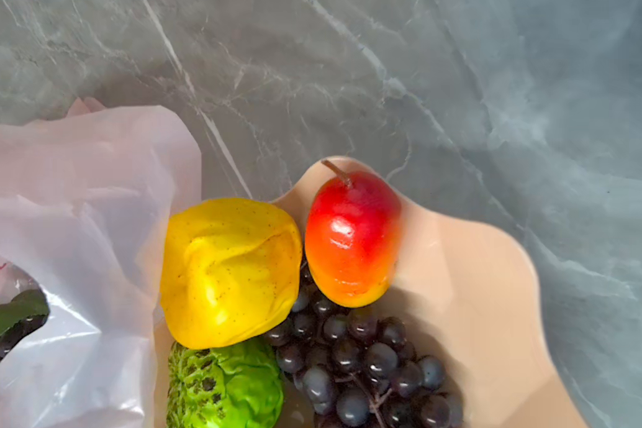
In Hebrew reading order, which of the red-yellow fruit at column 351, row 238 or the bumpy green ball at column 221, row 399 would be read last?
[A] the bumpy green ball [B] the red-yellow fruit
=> A
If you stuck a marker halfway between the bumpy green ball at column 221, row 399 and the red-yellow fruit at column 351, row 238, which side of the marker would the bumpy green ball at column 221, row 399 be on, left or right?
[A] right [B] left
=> B
